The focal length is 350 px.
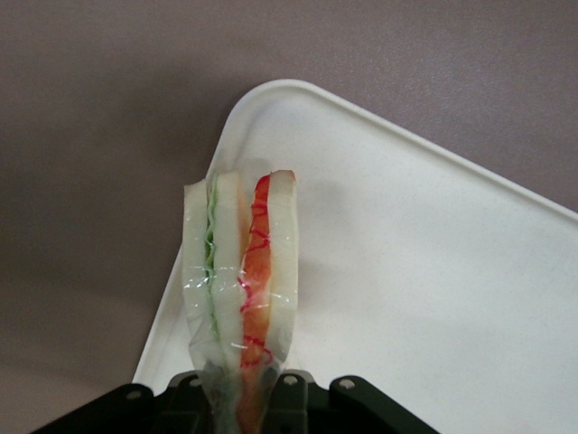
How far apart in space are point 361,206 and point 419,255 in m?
0.045

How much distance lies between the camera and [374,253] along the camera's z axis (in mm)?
204

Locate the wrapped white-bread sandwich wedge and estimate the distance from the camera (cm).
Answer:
(239, 280), 12.1 cm

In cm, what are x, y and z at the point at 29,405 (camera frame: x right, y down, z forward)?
(-19.8, 13.9, 26.4)

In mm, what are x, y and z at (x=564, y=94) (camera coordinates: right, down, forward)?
(135, -63, 173)

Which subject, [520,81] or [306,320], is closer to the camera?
[520,81]

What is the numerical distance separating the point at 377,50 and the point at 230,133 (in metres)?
0.085

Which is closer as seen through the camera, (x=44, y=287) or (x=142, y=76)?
(x=142, y=76)

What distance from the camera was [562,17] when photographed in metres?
0.163

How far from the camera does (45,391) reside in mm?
258

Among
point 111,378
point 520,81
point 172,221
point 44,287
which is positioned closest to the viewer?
point 520,81

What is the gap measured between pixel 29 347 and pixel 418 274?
0.270 m

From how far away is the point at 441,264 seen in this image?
204mm

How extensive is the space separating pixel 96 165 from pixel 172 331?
115 mm

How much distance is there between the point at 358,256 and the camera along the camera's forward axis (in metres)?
0.205

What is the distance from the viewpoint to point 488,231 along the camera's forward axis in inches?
7.70

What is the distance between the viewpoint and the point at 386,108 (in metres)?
0.180

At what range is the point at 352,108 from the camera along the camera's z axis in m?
0.178
